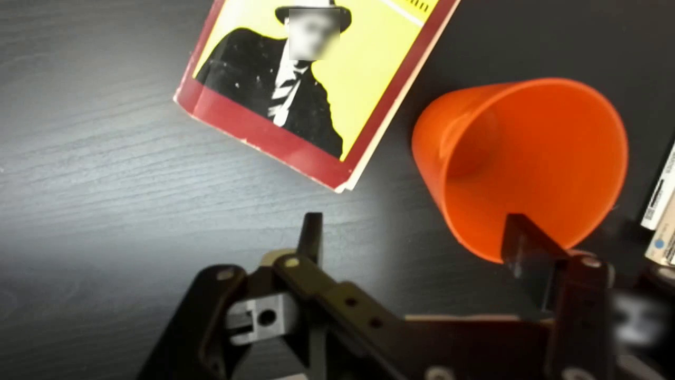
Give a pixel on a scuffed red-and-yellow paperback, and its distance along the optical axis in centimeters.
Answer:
(316,95), 20.0 centimeters

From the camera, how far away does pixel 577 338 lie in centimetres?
7.9

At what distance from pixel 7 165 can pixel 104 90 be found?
71 mm

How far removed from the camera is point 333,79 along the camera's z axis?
19.9 centimetres

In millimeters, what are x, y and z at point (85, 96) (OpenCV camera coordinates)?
(-138, -51, 208)

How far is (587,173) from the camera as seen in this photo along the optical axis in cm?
16.6

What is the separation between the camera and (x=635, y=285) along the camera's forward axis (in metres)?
0.12

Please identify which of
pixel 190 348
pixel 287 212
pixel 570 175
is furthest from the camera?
pixel 287 212

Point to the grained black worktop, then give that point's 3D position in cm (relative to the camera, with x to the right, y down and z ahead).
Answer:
[105,184], at (-13.5, -0.4, 22.3)

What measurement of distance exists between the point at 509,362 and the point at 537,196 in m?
0.13

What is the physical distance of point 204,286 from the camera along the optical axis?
0.11 metres

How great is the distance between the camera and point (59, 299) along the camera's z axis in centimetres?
24.2

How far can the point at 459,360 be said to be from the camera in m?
0.08

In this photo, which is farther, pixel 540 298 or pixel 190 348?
pixel 540 298

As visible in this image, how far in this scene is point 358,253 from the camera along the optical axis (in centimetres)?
25.0

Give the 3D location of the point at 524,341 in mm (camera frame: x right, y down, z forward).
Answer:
(42, 34, 89)

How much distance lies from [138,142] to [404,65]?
15.2 centimetres

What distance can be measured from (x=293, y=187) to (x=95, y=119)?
0.375 ft
